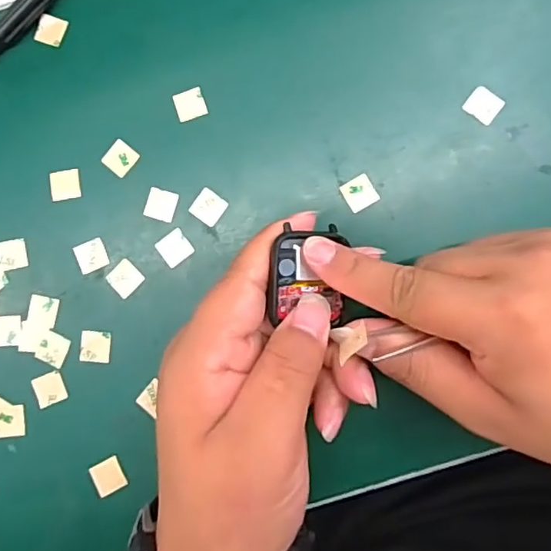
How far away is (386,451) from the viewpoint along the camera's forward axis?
29.1 cm

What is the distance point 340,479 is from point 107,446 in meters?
0.118

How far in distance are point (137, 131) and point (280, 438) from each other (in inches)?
6.67

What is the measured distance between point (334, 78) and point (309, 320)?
0.130m

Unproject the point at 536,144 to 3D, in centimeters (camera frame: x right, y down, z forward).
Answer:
(13.2, -6.8, 27.8)

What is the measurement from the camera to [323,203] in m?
0.283

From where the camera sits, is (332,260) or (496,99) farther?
(496,99)

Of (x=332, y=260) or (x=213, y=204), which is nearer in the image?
(x=332, y=260)

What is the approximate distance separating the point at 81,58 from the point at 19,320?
0.477 feet

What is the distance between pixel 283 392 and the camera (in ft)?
0.706

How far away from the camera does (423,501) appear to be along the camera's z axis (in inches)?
15.03

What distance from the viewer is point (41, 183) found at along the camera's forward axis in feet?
0.934

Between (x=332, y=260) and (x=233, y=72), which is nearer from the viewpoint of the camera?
(x=332, y=260)

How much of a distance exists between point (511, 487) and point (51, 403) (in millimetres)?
279

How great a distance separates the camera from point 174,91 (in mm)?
278

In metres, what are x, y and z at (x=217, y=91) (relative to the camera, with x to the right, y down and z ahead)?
(-0.031, -0.098, 0.278)

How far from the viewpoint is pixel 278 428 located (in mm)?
213

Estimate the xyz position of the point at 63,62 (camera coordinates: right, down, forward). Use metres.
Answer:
(-0.117, -0.117, 0.281)

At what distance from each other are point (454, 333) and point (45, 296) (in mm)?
203

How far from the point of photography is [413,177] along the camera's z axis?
0.282 meters

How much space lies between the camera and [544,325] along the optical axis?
200mm
